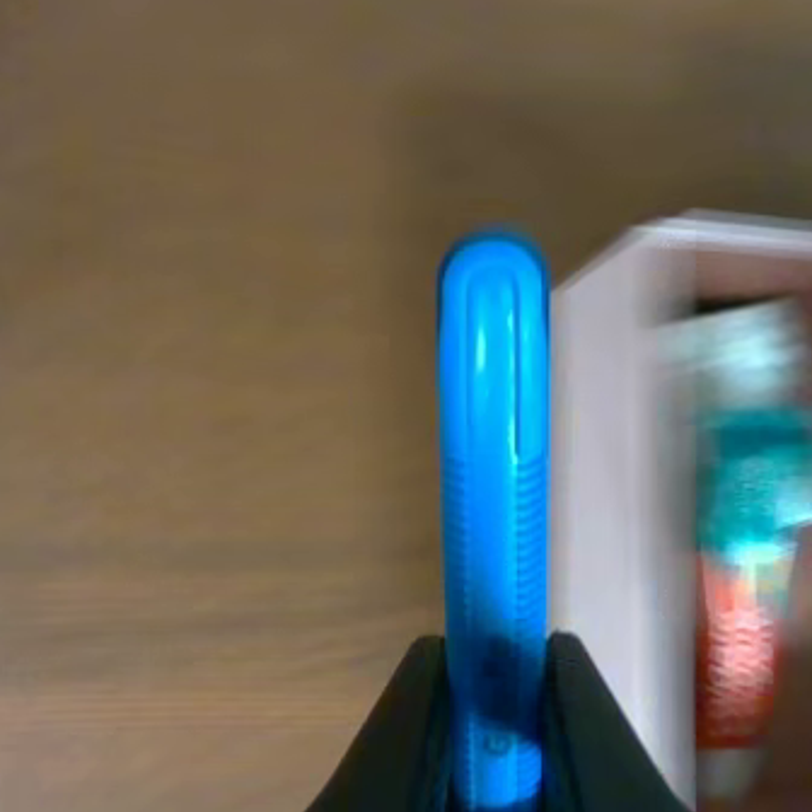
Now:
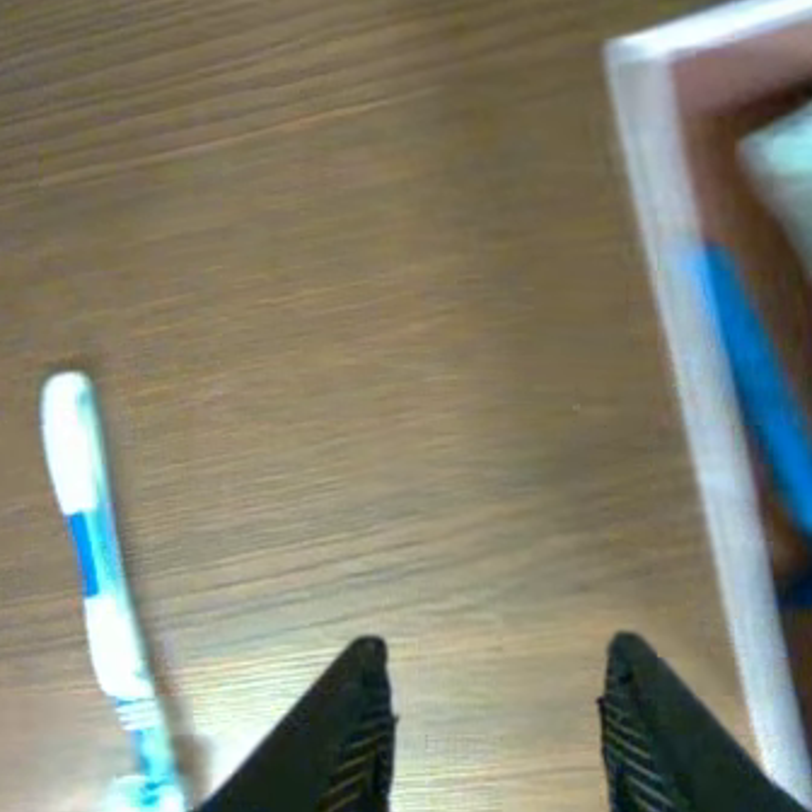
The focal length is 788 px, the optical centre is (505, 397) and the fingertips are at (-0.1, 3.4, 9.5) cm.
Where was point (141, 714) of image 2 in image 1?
out of view
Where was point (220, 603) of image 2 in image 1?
[30, 624]
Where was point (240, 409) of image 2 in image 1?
[136, 421]
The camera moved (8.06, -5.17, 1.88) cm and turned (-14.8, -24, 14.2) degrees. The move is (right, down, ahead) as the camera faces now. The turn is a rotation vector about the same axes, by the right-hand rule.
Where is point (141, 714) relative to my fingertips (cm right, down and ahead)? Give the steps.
Match in image 1: out of view, so can't triangulate
Depth ≈ 29.2 cm
Right of the camera ≈ -13.6 cm
Down from the camera ≈ 11.9 cm
Offset = (right, down, depth) − fingertips = (-13.6, 11.9, 29.2) − (-0.1, 3.4, 9.5) = (-13.5, 8.5, 19.7) cm
Would closing now pinch that exact spot? no
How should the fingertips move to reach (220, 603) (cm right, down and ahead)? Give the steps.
Match in image 1: (30, 624)
Lens distortion: small
With the camera's turn undone = (30, 624) rotated by (14.8, 24, -14.2) degrees = (450, 452)
Shift in x = 450 − 220 = 230 px
Pixels from centre = 450 − 505 = -55 px
Depth = (focal length × move right − pixels from centre × move ahead) ÷ shift = (788 × 8.06 − (-55) × 1.88) ÷ 230 = (6351.28 − (-103.4)) ÷ 230 = 6454.68 ÷ 230 = 28.1 cm
Right of the camera = (x − centre x) × depth ÷ focal length = (220 − 505) × 28.1 ÷ 788 = -10.2 cm
Down from the camera = (y − centre y) × depth ÷ focal length = (603 − 397) × 28.1 ÷ 788 = 7.3 cm
Offset = (right, down, depth) − fingertips = (-10.2, 7.3, 28.1) − (-0.1, 3.4, 9.5) = (-10.1, 3.9, 18.6) cm
Would closing now pinch that exact spot? no
